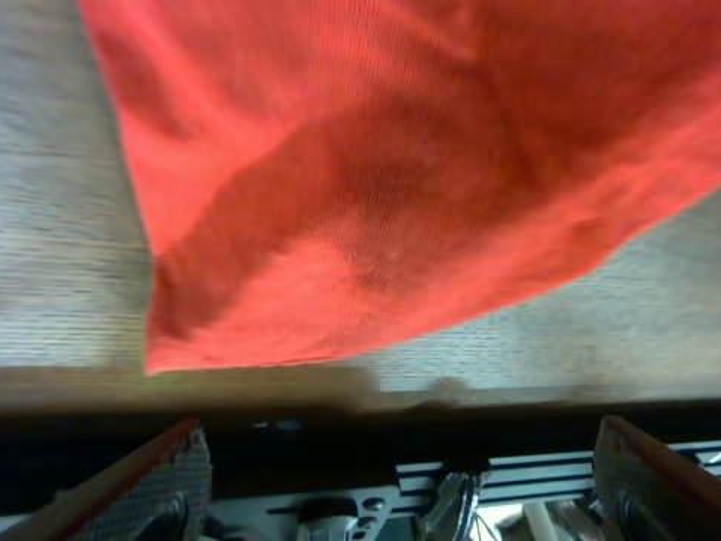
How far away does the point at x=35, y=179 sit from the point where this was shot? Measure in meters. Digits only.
0.115
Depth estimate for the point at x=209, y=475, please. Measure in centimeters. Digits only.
10.1
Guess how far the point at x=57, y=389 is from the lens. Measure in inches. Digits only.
6.6
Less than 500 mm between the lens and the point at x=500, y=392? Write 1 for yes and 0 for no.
1
